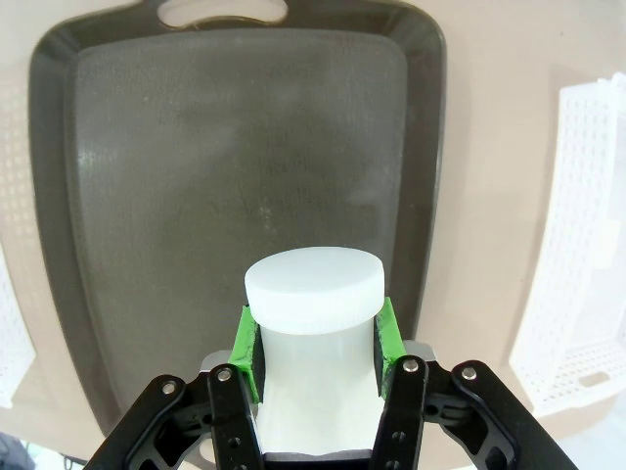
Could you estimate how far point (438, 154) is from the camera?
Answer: around 0.215 m
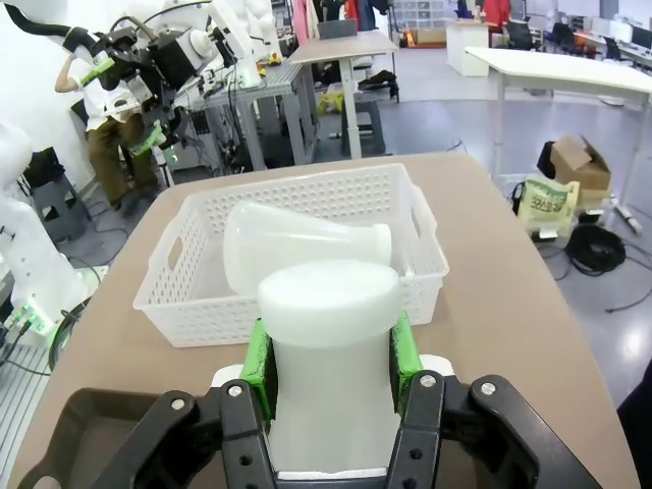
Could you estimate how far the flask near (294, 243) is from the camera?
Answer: around 0.376 m
